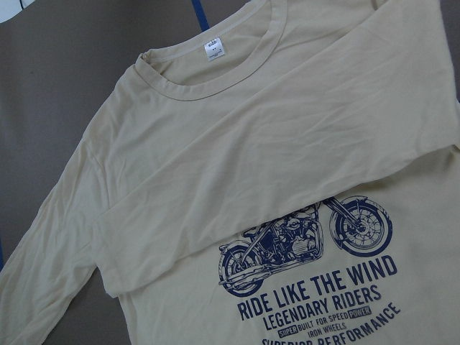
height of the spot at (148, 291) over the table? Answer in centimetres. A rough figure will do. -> 0
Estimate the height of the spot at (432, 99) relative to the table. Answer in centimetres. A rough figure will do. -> 2
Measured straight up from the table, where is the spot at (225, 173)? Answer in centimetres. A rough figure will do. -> 0
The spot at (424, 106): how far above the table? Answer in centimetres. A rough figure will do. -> 2
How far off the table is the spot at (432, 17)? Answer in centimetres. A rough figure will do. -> 3
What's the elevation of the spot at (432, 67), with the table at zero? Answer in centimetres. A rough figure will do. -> 2
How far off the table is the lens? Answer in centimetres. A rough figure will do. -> 33
